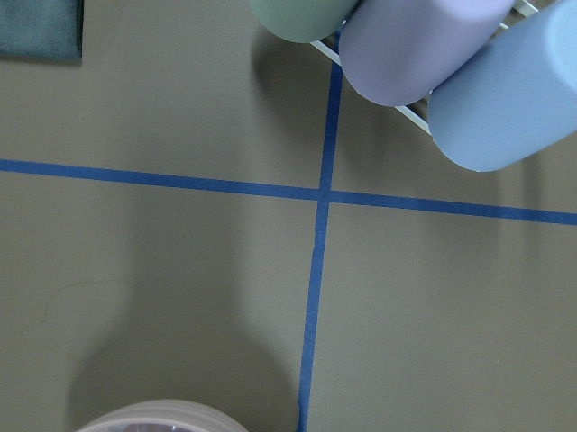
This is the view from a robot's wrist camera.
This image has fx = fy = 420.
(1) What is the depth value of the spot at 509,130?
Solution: Roughly 0.232 meters.
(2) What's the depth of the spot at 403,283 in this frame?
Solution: Roughly 0.356 meters.
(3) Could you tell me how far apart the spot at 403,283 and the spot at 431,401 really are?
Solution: Roughly 0.106 meters.
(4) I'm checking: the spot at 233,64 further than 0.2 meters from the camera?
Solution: Yes.
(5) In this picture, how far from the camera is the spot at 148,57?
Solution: Roughly 0.352 meters.
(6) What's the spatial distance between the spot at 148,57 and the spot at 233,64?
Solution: Roughly 0.073 meters.
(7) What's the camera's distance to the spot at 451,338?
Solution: Roughly 0.358 meters.
